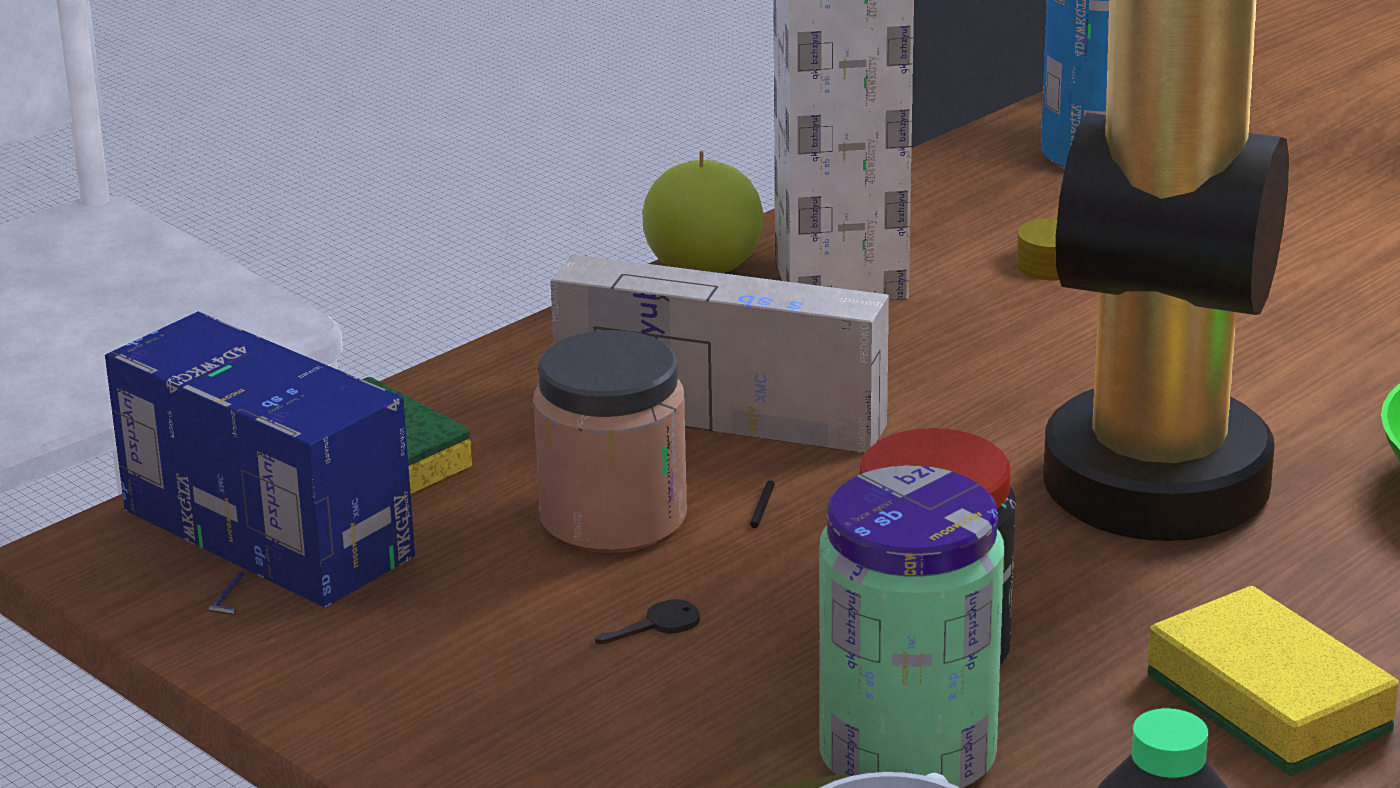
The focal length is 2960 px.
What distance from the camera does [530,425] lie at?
168.2 cm

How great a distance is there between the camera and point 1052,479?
1587 mm

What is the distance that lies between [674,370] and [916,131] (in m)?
2.32

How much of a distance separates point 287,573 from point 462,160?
2583 mm

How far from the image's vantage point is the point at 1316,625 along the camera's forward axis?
1.48 meters

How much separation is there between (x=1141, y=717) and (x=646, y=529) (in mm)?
403

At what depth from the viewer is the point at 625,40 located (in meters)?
4.46

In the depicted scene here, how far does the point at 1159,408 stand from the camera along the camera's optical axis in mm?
1546

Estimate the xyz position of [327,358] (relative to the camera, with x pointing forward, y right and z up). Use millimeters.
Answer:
(2598, -327, 31)

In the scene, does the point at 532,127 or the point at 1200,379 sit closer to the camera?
the point at 1200,379

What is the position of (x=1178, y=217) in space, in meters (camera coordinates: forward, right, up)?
(1.484, 0.240, 0.088)

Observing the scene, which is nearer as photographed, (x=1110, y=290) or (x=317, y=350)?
(x=1110, y=290)

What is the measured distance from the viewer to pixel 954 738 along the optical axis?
4.402ft

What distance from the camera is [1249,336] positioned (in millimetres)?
1762

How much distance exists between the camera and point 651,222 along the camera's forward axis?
1.82 metres

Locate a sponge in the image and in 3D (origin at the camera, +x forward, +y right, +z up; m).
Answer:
(1272, 679), at (1.389, 0.268, -0.134)

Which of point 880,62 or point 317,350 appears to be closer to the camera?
point 880,62

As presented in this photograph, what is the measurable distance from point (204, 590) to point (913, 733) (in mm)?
407
